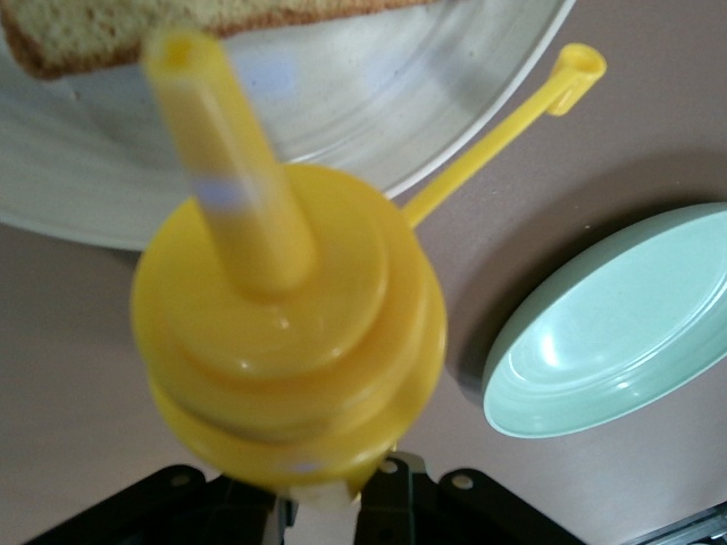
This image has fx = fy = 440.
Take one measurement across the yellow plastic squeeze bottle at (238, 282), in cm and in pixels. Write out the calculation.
Actual size ≈ 6.2 cm
Endpoints: (149, 380), (340, 173)
Size in pixels = √((340 − 149)² + (380 − 173)²) = 282 px
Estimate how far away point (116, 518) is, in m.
0.095
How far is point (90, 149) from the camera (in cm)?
12.5
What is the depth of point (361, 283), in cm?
8.9
